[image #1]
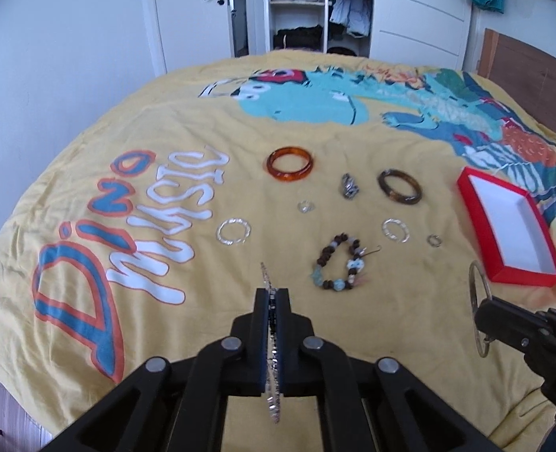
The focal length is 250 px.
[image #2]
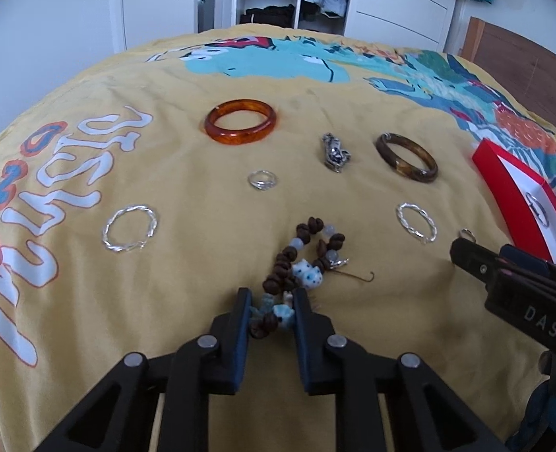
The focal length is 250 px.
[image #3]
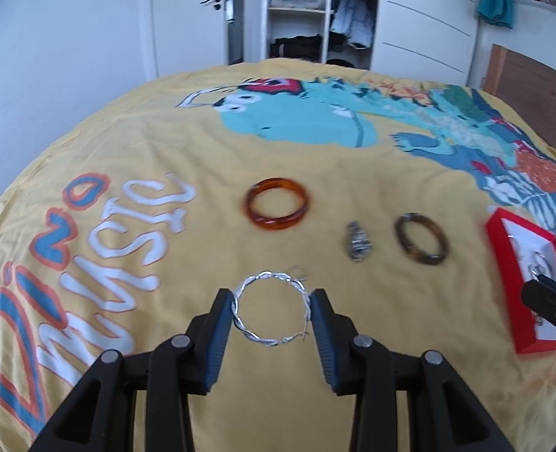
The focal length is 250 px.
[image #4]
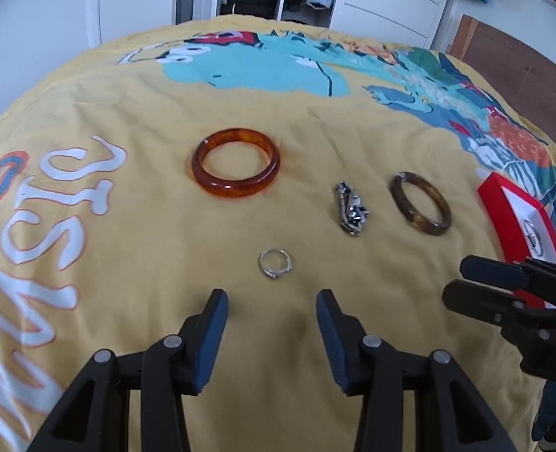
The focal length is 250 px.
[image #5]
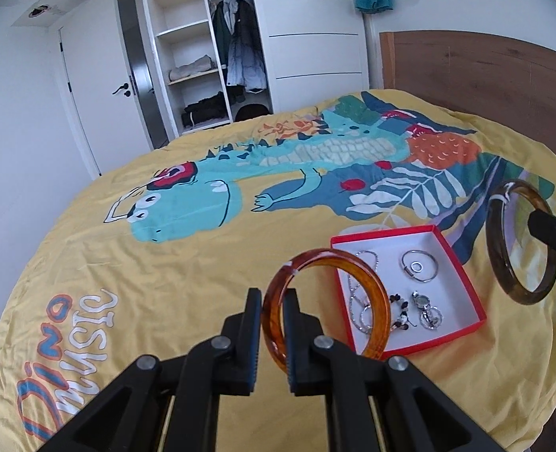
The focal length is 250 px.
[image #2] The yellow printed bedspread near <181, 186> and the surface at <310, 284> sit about 10.9 cm from each other.
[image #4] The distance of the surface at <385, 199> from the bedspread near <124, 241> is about 20.6 cm.
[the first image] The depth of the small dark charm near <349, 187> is 33.7 cm.
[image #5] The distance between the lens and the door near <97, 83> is 131.3 cm.
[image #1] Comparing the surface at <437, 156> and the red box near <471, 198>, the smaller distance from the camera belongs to the red box near <471, 198>.
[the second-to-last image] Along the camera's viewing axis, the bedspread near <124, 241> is 13.3 cm out.
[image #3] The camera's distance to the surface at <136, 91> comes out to 72.8 cm.
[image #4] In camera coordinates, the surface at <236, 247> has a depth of 15.0 cm.
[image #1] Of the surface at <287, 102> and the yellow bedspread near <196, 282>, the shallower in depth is the yellow bedspread near <196, 282>.
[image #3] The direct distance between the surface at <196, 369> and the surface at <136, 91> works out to 101.9 cm.
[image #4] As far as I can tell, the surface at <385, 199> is 20.1 cm from the camera.
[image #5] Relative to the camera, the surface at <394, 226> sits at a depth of 43.8 cm.
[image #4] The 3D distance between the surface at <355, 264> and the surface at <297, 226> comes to 4.8 cm.
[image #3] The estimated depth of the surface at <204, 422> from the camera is 11.9 cm.
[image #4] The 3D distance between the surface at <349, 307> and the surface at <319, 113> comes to 21.7 cm.
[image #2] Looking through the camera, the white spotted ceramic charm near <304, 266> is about 12.6 cm away.
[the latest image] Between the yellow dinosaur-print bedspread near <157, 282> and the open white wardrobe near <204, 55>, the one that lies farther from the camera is the open white wardrobe.
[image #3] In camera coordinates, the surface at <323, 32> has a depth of 113.7 cm.
